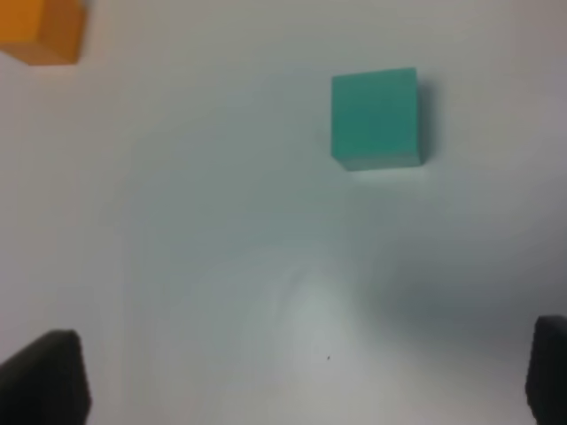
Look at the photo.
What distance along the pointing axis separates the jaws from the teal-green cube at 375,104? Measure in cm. Roughly 16.9 centimeters
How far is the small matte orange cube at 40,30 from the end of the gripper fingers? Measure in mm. Roughly 317 millimeters
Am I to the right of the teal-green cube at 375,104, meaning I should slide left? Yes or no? No
